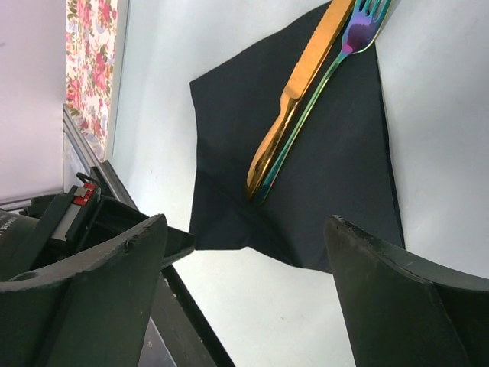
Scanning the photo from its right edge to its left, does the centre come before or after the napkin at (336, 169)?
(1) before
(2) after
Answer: (2)
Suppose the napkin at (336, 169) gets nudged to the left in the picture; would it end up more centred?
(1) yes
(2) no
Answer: (1)
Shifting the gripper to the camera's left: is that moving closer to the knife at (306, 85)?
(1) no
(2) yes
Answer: (1)
